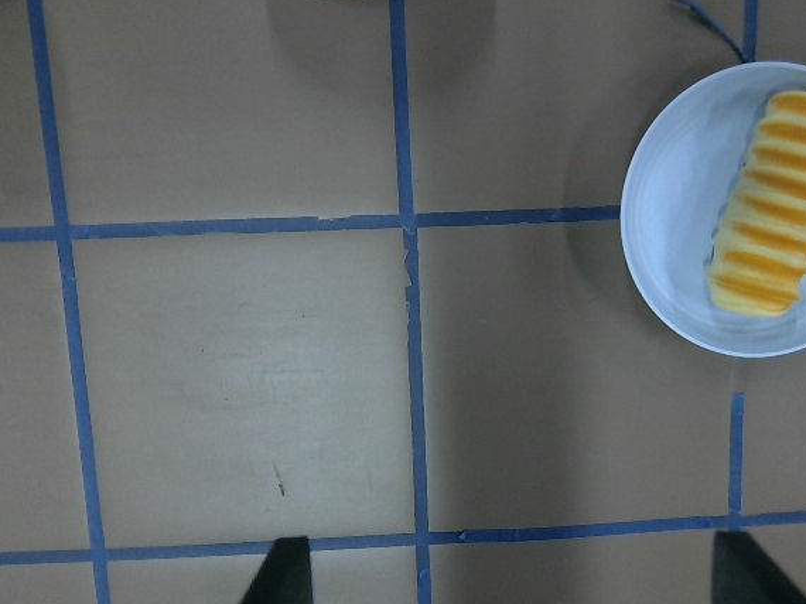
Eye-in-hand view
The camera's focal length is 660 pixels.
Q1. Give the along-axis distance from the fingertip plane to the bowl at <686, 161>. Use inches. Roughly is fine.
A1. 13 inches forward.

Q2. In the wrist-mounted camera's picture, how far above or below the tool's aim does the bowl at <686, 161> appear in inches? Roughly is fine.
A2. That's 5 inches up, gripper frame.

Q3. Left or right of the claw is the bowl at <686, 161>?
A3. Confirmed: right.

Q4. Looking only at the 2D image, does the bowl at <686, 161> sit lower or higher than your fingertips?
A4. The bowl at <686, 161> is higher in the 2D image.

